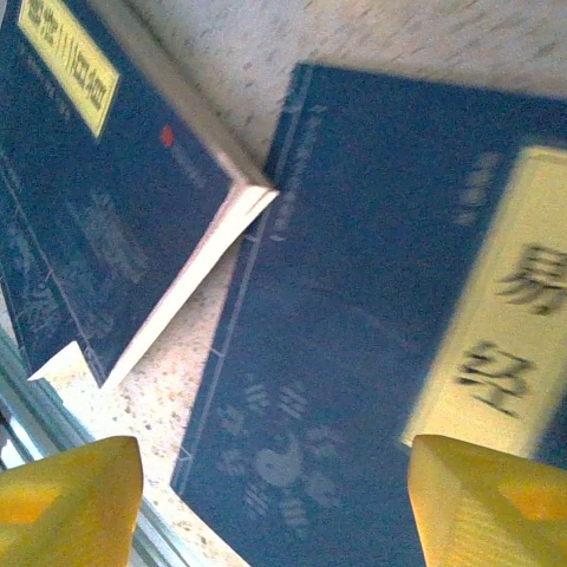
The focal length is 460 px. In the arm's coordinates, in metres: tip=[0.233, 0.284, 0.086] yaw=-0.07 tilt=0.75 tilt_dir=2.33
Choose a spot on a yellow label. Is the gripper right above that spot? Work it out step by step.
Yellow label: pixel (561, 245)
Where the gripper would land: (386, 400)
Gap right in the image ≈ 0.048 m
Gap up in the image ≈ 0.045 m
Image right, in the arm's axes = (cos(yaw), sin(yaw)) = (cos(-0.07), sin(-0.07)) = (0.998, -0.070)
Image up, in the arm's axes = (-sin(yaw), cos(yaw)) = (0.070, 0.998)
Move = gap right * image right + gap up * image up = 0.048 * (0.998, -0.070) + 0.045 * (0.070, 0.998) = (0.051, 0.042) m
Target = tip + move = (0.233, 0.284) + (0.051, 0.042) = (0.284, 0.326) m
Length of the move = sqrt(0.051^2 + 0.042^2) = 0.066 m
Lined up (within 0.02 m)? 0.066 >= 0.02, so no
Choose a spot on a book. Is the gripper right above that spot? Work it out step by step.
Book: pixel (115, 188)
Where the gripper would land: (386, 400)
Gap right in the image ≈ -0.115 m
Gap up in the image ≈ 0.082 m
Image right, in the arm's axes = (cos(yaw), sin(yaw)) = (cos(-0.07), sin(-0.07)) = (0.998, -0.070)
Image up, in the arm's axes = (-sin(yaw), cos(yaw)) = (0.070, 0.998)
Move = gap right * image right + gap up * image up = -0.115 * (0.998, -0.070) + 0.082 * (0.070, 0.998) = (-0.109, 0.090) m
Target = tip + move = (0.233, 0.284) + (-0.109, 0.090) = (0.124, 0.374) m
Length of the move = sqrt((-0.109)^2 + 0.090^2) = 0.141 m
Lined up (within 0.02 m)? 0.141 >= 0.02, so no
